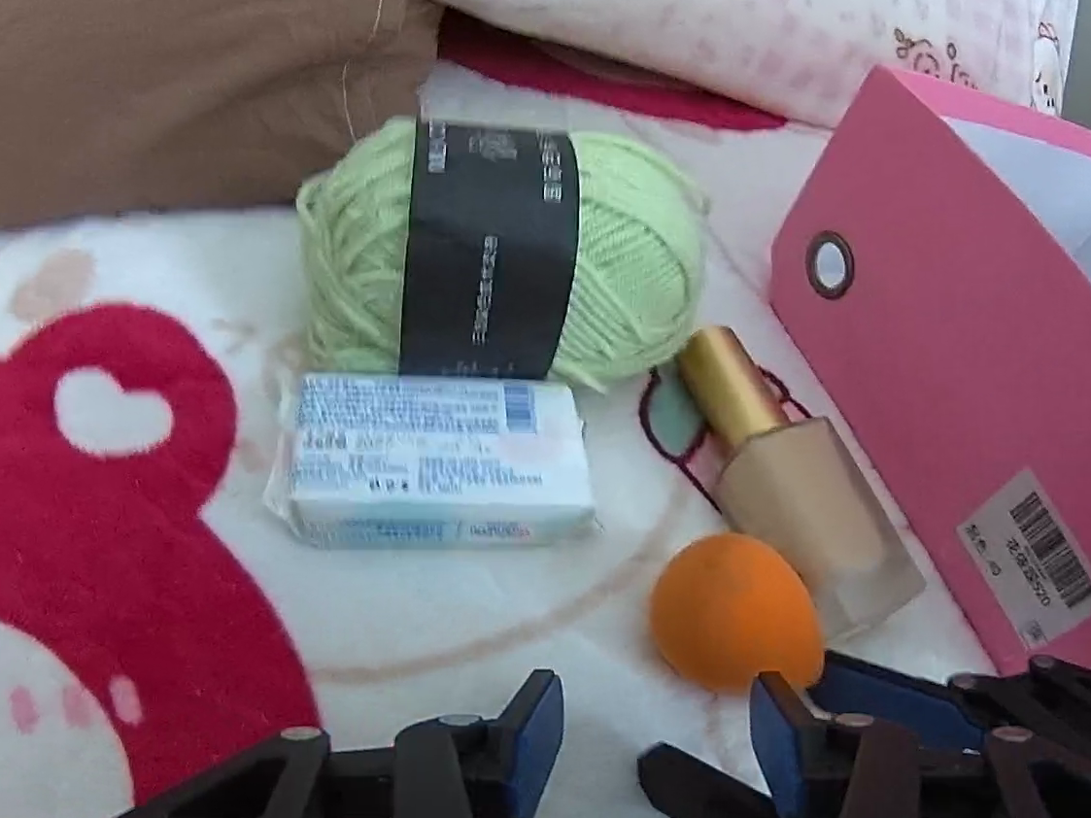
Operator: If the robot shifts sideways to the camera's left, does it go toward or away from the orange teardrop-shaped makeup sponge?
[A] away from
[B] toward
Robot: A
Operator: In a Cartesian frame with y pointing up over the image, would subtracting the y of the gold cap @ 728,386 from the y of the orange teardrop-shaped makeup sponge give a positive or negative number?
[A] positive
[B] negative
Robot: B
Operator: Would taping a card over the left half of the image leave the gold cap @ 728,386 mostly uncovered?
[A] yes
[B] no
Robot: A
